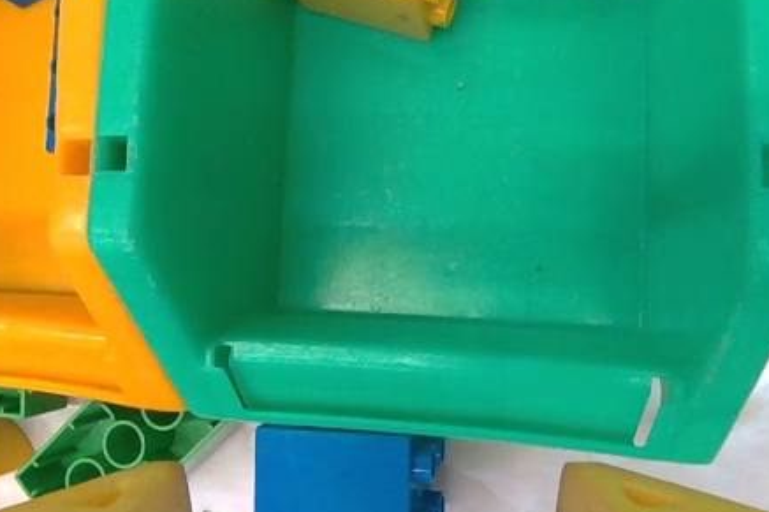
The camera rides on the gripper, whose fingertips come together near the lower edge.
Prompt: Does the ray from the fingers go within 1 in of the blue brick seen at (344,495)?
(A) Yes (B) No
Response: B

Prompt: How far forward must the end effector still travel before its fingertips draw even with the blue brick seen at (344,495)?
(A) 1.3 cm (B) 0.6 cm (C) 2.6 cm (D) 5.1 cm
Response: D

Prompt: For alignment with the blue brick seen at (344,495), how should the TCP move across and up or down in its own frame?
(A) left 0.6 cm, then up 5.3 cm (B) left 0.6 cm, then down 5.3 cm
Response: B

